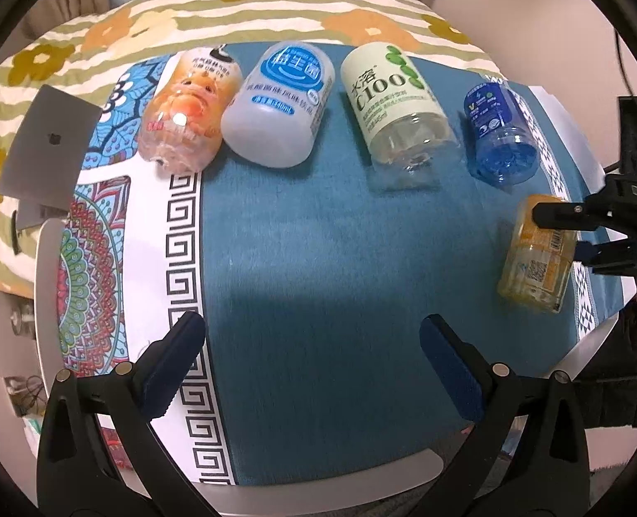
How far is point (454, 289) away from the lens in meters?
0.17

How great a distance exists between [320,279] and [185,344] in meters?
0.09

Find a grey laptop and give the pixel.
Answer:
(46, 150)

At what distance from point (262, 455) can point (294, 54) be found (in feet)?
0.84

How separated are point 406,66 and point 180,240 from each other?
197mm

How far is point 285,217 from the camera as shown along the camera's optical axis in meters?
0.16

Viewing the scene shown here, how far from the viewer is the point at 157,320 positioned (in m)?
0.14

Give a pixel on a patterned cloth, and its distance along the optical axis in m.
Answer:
(92,257), 0.135 m

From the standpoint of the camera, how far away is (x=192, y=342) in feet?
0.30

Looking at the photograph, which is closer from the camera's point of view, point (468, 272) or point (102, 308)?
point (102, 308)

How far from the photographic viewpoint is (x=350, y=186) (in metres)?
0.17

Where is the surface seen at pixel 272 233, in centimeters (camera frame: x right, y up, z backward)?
(-3.0, 1.6, -16.0)

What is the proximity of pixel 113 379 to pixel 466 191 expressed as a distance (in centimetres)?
25.4

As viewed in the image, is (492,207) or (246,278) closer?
(246,278)

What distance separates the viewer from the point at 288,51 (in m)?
0.12

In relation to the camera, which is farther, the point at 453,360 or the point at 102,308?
the point at 102,308

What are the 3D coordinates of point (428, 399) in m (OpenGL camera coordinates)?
(0.079, -0.102, -0.150)

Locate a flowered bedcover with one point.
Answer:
[274, 17]

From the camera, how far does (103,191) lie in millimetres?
146

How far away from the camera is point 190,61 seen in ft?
0.39
